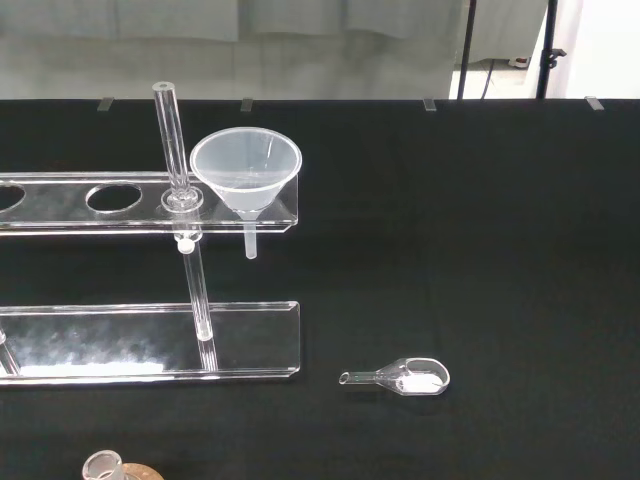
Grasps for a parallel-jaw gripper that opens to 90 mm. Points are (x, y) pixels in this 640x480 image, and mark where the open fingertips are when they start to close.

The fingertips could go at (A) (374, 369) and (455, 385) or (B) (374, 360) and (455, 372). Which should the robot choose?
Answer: A

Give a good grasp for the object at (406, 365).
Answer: [[371, 373], [456, 379]]

